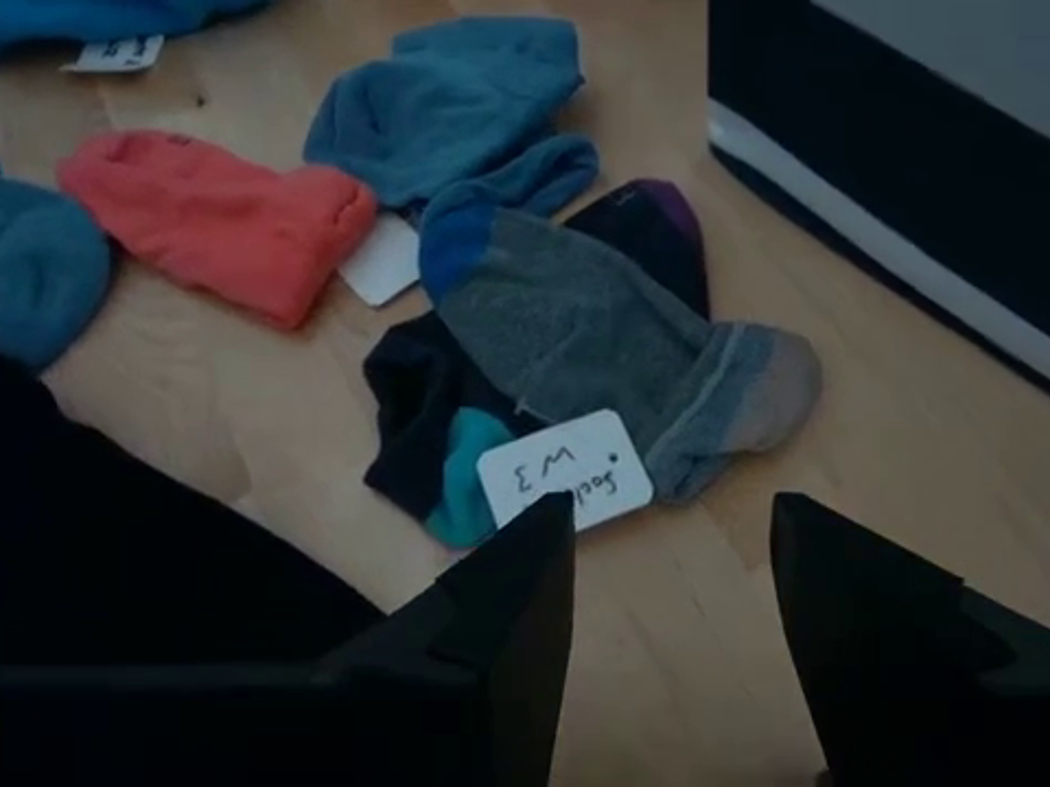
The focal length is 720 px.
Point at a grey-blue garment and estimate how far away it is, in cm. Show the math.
Location: (432, 123)
Edges: (318, 115), (552, 115)
Span in the image = 552 - 318 = 234 px
Real span ≈ 10.1 cm
Distance = focal length · real span / span in the image = 720 · 10.1 / 234 = 31.1 cm
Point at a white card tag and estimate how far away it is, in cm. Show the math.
Location: (121, 55)
Edges: (66, 63), (159, 50)
Span in the image = √((159 - 66)² + (63 - 50)²) = 94 px
Real span ≈ 4.4 cm
Distance = focal length · real span / span in the image = 720 · 4.4 / 94 = 33.7 cm
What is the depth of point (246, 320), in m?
0.28
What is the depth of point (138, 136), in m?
0.30
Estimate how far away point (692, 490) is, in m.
0.24
